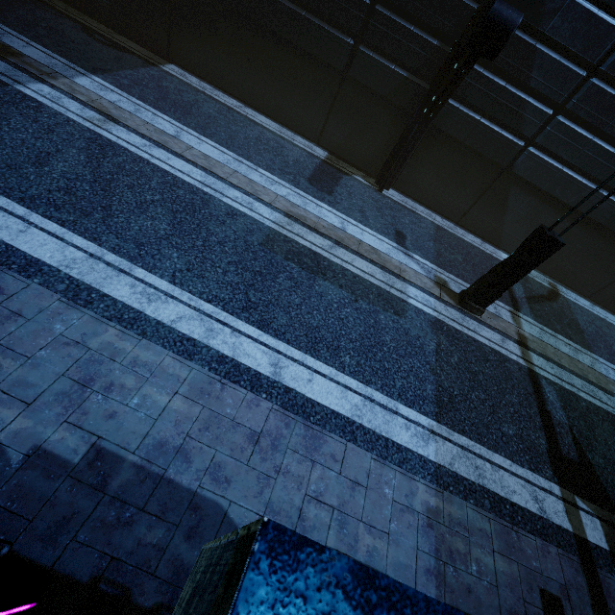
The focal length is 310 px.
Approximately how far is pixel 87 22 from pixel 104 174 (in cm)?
874

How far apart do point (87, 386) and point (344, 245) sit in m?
6.05

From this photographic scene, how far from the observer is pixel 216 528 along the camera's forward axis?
3379 millimetres

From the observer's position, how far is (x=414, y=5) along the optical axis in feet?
26.7

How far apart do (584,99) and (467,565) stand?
37.3ft

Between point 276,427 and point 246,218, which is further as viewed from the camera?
point 246,218

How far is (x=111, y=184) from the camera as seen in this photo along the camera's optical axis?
604 cm

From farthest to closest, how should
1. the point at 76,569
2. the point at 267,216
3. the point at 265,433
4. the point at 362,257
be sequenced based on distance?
1. the point at 362,257
2. the point at 267,216
3. the point at 265,433
4. the point at 76,569

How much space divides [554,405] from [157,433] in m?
8.23

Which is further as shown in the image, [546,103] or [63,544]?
[546,103]

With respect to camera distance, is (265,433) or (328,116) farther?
(328,116)

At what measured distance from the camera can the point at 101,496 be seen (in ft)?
10.5

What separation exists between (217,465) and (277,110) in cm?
1147

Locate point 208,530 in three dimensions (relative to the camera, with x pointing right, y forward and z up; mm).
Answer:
(-1081, 3342, -2428)

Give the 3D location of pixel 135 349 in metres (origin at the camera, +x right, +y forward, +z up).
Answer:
(-2.37, 4.25, -0.58)

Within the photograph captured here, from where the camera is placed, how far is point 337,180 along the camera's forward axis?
33.1ft

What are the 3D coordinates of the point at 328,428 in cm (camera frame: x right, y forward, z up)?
(31, 461, -181)

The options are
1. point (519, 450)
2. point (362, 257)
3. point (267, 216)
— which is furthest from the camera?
point (362, 257)

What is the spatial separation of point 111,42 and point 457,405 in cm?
1465

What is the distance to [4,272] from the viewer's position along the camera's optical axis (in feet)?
13.8

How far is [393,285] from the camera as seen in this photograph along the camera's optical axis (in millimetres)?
7559

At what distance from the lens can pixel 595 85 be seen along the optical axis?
8094mm

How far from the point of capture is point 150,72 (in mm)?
9781
